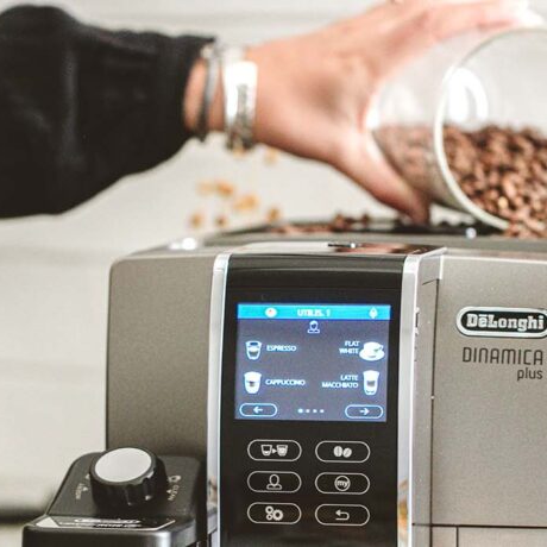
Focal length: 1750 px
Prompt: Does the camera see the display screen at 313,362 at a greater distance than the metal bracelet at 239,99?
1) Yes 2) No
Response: 2

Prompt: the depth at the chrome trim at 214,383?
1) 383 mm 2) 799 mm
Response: 2

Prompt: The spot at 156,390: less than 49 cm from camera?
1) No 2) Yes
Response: 1

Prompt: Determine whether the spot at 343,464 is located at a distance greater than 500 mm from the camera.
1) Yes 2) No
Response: 1

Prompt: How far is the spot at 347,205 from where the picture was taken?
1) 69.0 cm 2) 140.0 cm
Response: 2

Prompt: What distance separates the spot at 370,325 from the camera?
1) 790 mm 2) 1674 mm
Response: 1

